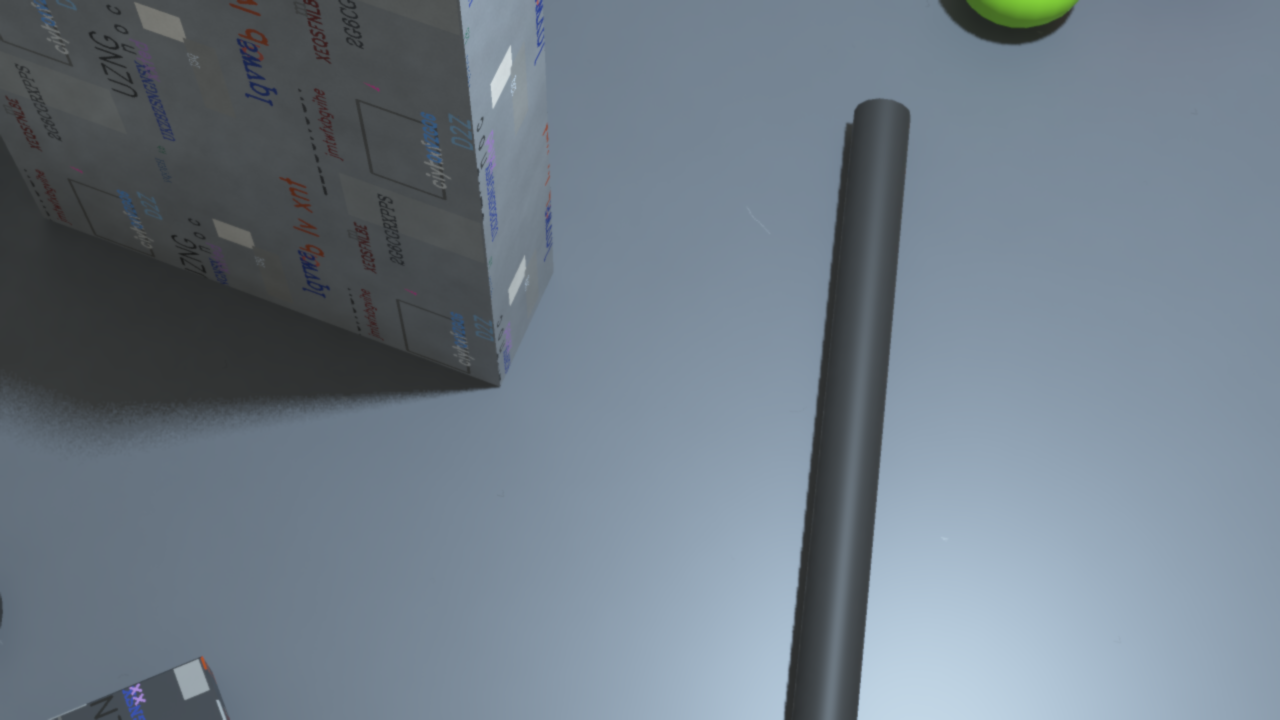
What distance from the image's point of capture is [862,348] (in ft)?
2.642

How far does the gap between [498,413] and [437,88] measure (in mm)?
223

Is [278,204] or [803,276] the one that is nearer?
[278,204]

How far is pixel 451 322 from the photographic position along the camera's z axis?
2.566ft

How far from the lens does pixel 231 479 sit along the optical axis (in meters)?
0.803

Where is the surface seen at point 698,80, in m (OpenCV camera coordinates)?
(0.026, -0.126, 0.888)

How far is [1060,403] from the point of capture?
0.825 meters

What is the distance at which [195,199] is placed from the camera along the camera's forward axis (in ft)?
2.532

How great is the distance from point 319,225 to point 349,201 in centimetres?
3.3

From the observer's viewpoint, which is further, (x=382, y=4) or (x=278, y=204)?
(x=278, y=204)

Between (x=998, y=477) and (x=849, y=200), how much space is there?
0.134 m

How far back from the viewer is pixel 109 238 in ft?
2.766

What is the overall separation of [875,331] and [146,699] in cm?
32.2

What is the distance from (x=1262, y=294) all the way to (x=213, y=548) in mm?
455

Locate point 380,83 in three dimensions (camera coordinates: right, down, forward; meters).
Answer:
(-0.084, -0.089, 0.634)

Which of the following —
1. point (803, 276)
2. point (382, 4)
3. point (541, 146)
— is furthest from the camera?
point (803, 276)

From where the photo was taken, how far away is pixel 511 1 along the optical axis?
62.7 cm

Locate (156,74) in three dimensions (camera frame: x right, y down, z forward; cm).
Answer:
(-16.9, -10.0, 68.9)

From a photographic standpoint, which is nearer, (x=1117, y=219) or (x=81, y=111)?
(x=81, y=111)

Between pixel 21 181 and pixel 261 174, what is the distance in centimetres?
18.4

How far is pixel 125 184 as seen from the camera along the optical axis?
785 mm

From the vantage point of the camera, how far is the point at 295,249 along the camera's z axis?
2.551 ft

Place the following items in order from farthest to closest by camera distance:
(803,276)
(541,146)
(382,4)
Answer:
1. (803,276)
2. (541,146)
3. (382,4)
